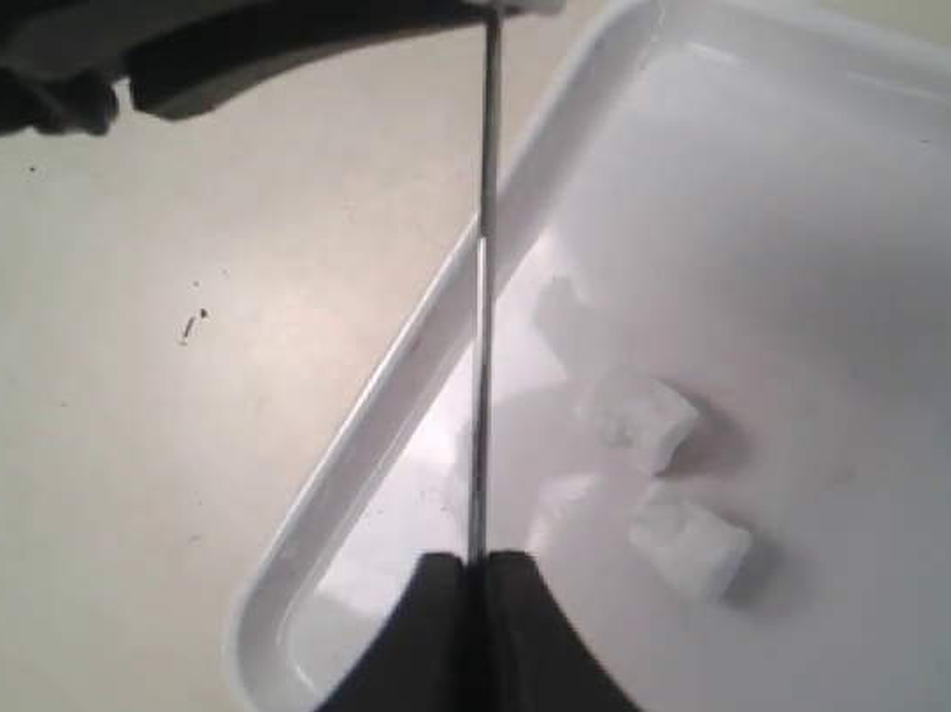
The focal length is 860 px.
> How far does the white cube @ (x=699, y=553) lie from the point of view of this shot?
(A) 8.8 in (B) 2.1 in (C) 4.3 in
A
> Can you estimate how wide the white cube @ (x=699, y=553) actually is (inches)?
0.8 in
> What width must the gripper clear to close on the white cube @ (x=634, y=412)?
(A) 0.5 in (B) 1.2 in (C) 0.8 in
B
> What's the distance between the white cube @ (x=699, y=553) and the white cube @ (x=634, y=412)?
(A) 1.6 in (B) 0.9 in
A
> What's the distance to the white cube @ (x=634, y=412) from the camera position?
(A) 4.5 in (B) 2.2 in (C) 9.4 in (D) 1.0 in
C
